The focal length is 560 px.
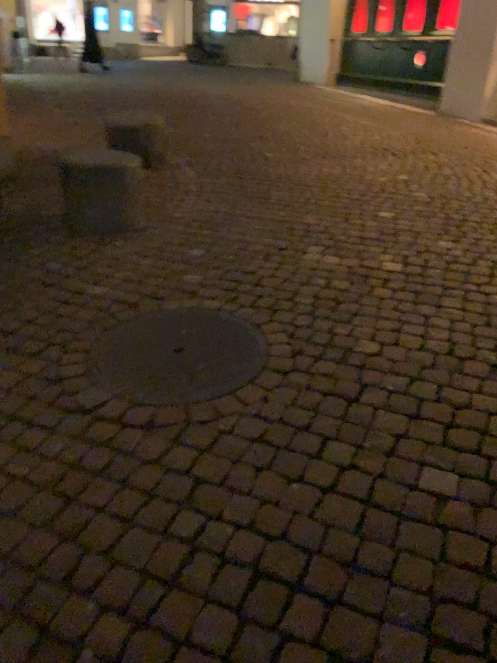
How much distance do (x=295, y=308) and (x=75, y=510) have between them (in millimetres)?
1403

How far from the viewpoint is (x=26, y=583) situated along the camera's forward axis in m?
1.36

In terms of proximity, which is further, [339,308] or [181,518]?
[339,308]

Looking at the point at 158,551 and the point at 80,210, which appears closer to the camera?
the point at 158,551

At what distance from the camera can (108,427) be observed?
1865 millimetres

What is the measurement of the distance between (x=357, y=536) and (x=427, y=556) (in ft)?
0.58

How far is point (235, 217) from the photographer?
376 cm

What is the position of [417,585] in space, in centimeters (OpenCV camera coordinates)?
(41, 63, 133)

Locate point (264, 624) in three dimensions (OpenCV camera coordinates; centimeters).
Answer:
(4, 68, 125)

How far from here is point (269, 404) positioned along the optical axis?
1970 mm

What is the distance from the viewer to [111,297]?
2703 mm

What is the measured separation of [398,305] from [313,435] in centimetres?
105

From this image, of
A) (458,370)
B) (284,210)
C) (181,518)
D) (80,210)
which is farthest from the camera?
(284,210)

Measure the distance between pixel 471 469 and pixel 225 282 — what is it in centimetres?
158

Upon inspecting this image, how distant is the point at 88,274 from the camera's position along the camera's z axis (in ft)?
9.66

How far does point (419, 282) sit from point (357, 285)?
326 mm

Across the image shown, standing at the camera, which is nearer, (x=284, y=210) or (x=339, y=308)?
(x=339, y=308)

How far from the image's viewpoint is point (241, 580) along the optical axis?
4.45 feet

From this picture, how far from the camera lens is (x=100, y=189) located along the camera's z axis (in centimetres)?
342

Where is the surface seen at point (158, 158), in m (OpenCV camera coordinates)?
(-0.80, -1.48, 4.95)

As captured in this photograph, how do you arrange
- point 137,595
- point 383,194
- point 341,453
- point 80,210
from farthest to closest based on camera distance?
point 383,194 → point 80,210 → point 341,453 → point 137,595

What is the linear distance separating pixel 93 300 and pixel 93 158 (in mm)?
1261

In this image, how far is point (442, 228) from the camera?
3.60 meters
